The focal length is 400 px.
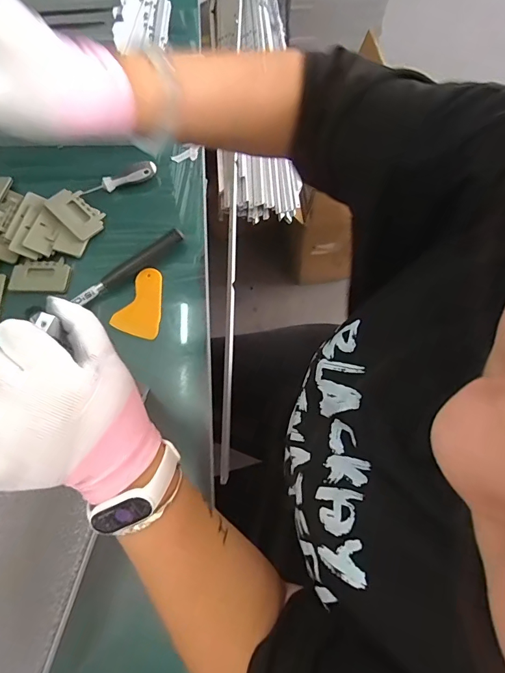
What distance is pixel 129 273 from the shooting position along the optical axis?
0.576 metres

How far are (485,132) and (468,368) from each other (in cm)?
15.8

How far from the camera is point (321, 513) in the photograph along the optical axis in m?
0.306

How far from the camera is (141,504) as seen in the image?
28.4 cm

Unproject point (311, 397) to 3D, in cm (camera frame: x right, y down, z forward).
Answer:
(5.2, 5.1, 35.3)

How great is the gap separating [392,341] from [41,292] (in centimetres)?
49.2

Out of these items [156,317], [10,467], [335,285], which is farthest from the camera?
[335,285]

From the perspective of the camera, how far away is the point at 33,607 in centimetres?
42.2

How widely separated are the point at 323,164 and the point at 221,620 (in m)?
0.374

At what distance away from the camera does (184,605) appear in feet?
1.048

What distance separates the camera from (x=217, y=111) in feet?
1.011

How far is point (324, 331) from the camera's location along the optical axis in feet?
2.461

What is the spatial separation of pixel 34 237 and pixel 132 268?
6.25 inches

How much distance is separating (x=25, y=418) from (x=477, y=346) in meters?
0.296

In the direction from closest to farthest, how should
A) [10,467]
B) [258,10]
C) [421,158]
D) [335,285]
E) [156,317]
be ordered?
[10,467] < [421,158] < [156,317] < [258,10] < [335,285]

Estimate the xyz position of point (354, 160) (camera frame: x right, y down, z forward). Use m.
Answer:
(0.083, -0.145, 0.310)

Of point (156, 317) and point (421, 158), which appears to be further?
point (156, 317)

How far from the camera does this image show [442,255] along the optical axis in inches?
10.54

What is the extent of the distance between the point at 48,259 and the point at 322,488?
20.15 inches

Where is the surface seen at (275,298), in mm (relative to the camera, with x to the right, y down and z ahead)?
(81, -136, 1322)

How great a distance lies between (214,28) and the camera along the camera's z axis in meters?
0.981

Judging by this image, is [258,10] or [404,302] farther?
[258,10]

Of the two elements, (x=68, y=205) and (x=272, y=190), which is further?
(x=272, y=190)
